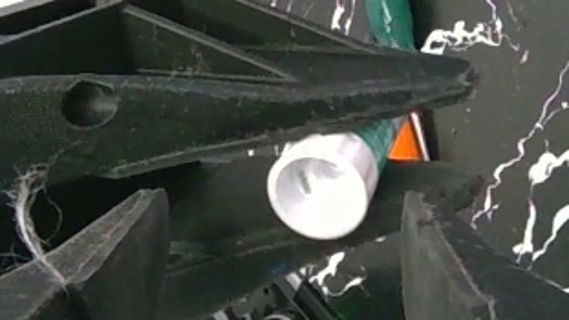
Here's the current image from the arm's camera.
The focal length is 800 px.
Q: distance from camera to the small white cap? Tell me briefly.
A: It's 6.2 inches away.
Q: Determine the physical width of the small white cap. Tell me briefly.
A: It's about 0.9 inches across.
